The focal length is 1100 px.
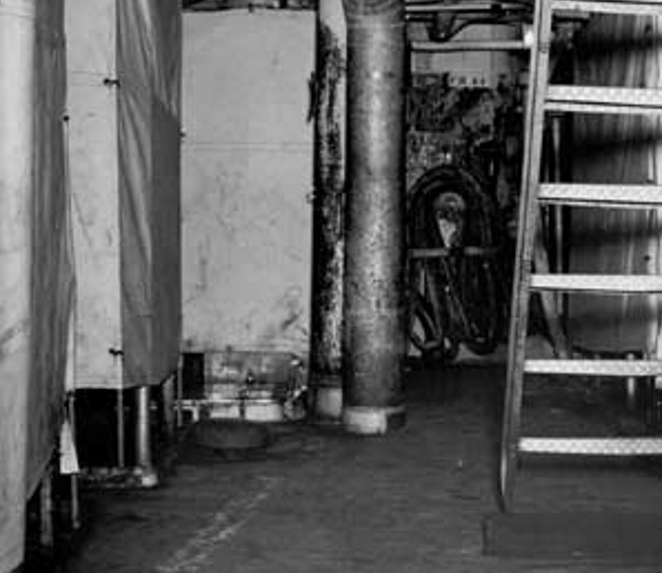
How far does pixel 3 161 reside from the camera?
7.84 ft

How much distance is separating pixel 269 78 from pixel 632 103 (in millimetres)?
3500

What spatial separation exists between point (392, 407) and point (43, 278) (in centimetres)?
344

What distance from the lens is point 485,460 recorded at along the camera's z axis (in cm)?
517

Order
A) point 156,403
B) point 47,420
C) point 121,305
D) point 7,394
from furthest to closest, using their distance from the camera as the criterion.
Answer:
point 156,403, point 121,305, point 47,420, point 7,394

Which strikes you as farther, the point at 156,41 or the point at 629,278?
the point at 156,41

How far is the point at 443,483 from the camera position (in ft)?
15.6

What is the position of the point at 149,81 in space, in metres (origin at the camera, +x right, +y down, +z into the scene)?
(-0.77, -0.88, 4.72)

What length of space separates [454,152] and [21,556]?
266 inches

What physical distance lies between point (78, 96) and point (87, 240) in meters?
0.55

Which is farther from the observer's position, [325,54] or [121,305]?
[325,54]

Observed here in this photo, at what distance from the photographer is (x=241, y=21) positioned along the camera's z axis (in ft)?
20.5

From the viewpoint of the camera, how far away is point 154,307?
473 centimetres

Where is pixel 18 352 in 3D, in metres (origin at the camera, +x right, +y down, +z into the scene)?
(-0.69, 0.14, 2.45)

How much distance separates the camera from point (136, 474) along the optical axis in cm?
468

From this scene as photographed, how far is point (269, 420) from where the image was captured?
616 cm

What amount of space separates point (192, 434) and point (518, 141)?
14.1 ft

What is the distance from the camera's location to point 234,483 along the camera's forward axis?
4768mm

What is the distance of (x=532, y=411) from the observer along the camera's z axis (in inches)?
255

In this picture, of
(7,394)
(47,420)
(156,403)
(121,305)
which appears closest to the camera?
(7,394)

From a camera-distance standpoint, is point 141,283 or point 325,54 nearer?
point 141,283

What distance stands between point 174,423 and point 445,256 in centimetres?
336

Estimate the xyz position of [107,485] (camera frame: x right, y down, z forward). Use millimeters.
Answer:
(-932, 830, 4662)
